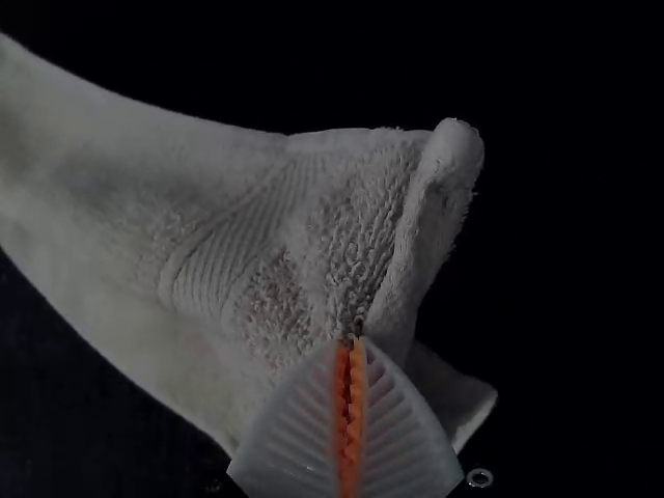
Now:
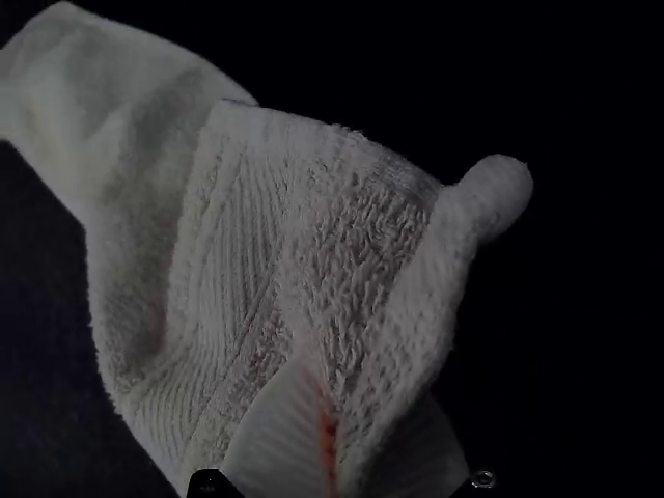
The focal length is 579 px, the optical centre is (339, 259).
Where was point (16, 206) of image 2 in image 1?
out of view
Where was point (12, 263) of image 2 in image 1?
out of view
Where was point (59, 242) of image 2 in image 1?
[21, 309]
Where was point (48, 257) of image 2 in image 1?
[11, 322]
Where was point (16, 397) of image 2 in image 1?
out of view
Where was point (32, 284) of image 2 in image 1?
out of view
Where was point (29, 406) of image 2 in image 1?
out of view
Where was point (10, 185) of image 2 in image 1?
out of view
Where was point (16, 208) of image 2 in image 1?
out of view
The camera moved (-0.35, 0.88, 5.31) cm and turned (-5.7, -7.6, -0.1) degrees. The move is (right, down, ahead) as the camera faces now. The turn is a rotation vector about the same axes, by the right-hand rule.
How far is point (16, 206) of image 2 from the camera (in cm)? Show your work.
Match in image 1: out of view, so can't triangulate
Estimated depth: about 31.1 cm
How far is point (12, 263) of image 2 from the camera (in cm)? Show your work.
Match in image 1: out of view, so can't triangulate
Estimated depth: about 30.5 cm
